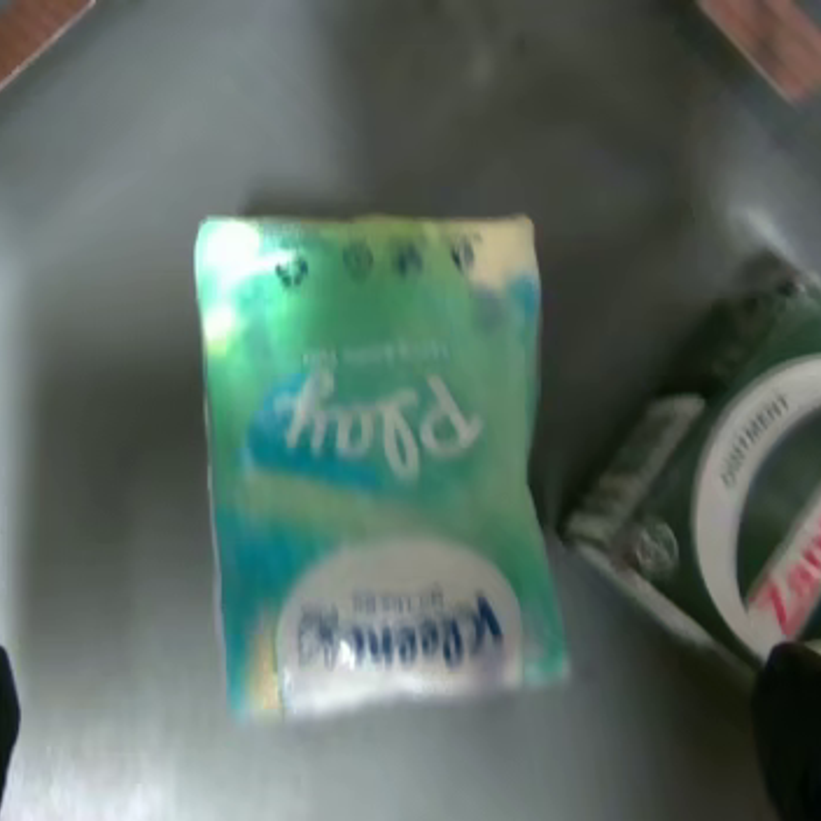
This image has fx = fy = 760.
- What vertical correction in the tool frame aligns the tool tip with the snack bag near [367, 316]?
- Shift 36 mm up.
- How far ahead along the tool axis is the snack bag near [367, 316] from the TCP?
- About 38 mm, forward only.
